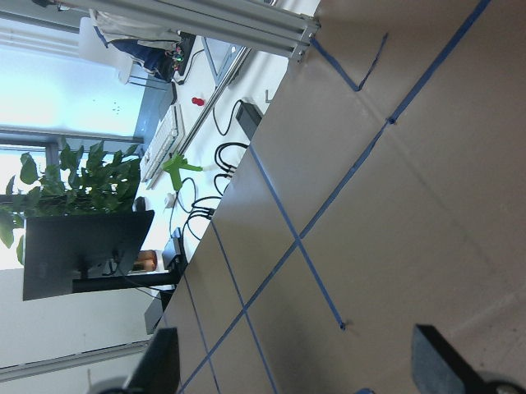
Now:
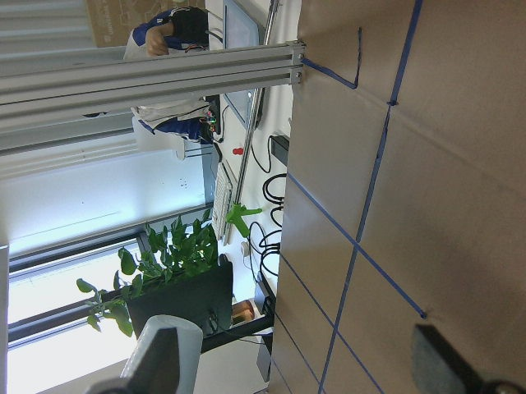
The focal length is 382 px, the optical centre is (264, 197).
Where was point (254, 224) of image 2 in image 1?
[188, 180]
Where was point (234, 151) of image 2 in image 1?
[193, 100]
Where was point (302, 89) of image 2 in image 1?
[299, 68]
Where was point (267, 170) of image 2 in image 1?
[223, 132]
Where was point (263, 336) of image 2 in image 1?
[161, 292]
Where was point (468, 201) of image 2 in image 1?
[429, 240]
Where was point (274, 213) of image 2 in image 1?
[218, 178]
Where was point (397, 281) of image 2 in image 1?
[327, 286]
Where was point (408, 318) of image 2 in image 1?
[325, 324]
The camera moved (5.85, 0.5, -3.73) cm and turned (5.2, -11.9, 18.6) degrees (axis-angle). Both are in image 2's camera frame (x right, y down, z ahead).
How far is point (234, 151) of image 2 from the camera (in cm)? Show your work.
Same point in image 1: (193, 100)
Lens distortion: small
With the camera's turn undone = (193, 100) rotated by (-5.2, 11.9, -18.6) degrees = (252, 151)
Shift in x = 252 − 234 = 18 px
Pixels from centre = 252 − 264 = -12 px
Depth = (focal length × move right − pixels from centre × move ahead) ÷ shift = (382 × 5.85 − (-12) × (-3.73)) ÷ 18 = (2234.7 − 44.76) ÷ 18 = 2189.94 ÷ 18 = 121.7 cm
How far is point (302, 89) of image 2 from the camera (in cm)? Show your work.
Same point in image 1: (299, 68)
Lens distortion: small
With the camera's turn undone = (299, 68) rotated by (-5.2, 11.9, -18.6) degrees = (340, 85)
Shift in x = 340 − 302 = 38 px
Pixels from centre = 340 − 264 = 76 px
Depth = (focal length × move right − pixels from centre × move ahead) ÷ shift = (382 × 5.85 − 76 × (-3.73)) ÷ 38 = (2234.7 − (-283.48)) ÷ 38 = 2518.18 ÷ 38 = 66.3 cm
